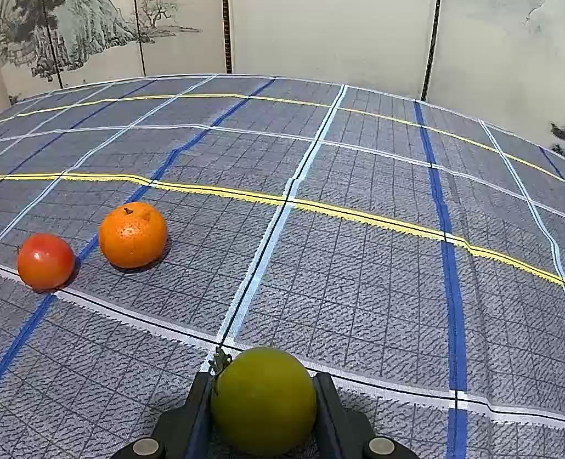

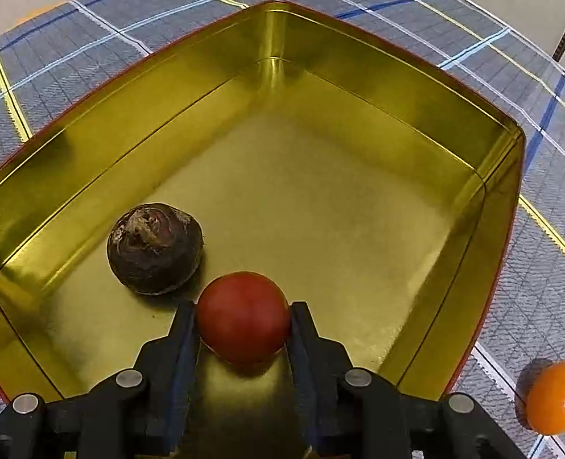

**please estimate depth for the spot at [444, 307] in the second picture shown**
142 millimeters

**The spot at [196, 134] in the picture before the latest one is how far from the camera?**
308 millimeters

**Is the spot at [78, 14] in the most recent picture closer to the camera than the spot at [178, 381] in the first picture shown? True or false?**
false

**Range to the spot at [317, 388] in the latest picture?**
76 millimeters

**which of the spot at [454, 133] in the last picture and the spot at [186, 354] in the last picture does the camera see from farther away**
the spot at [454, 133] in the last picture

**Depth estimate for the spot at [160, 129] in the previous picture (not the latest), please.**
326 millimeters

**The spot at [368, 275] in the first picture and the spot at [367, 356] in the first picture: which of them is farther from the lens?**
the spot at [368, 275] in the first picture

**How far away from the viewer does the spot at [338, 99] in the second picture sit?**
212 millimeters

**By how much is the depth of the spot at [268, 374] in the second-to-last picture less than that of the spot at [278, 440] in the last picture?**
25 millimeters

